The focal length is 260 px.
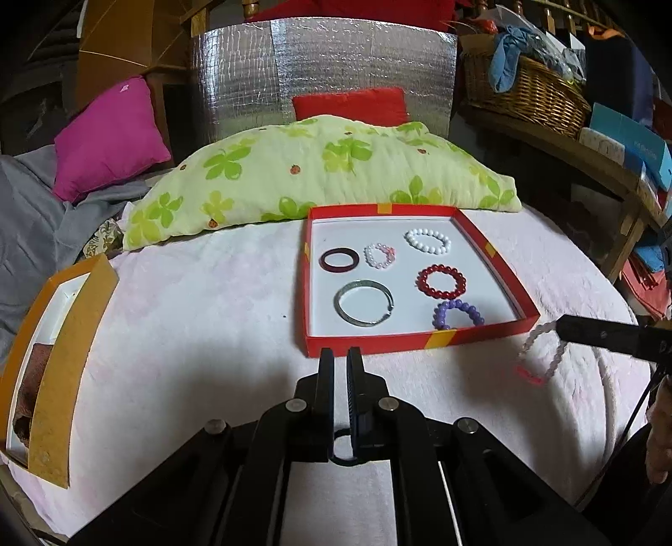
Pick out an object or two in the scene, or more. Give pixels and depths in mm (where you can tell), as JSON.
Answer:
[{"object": "orange box", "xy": [55, 366]}, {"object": "green flowered pillow", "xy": [319, 168], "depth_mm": 423}, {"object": "red tray", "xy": [420, 337], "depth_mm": 223}, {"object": "wicker basket", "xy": [529, 93]}, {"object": "pale beaded bracelet", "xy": [540, 355]}, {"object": "dark red ring", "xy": [339, 259]}]

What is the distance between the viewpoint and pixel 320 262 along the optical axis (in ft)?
1.102

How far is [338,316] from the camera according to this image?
272 millimetres

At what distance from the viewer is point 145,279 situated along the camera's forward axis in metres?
0.332

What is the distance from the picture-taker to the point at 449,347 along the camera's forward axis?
241 mm

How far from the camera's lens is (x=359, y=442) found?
0.068 m

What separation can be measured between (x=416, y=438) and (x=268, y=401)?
0.173 m

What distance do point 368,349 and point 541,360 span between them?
20.6cm

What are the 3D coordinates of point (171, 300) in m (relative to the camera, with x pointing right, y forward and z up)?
(-0.220, 0.294, -0.016)

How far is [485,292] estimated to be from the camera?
29.4 centimetres

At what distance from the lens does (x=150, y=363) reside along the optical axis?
0.728 feet

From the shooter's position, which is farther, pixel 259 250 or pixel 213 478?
pixel 259 250

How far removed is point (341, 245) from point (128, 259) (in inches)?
16.20

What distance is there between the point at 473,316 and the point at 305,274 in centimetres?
19.7

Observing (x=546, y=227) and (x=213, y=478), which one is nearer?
(x=213, y=478)

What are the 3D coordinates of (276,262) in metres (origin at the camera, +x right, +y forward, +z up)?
(-0.081, 0.349, 0.035)

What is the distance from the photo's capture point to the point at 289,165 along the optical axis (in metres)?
0.416

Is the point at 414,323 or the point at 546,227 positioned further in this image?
the point at 546,227
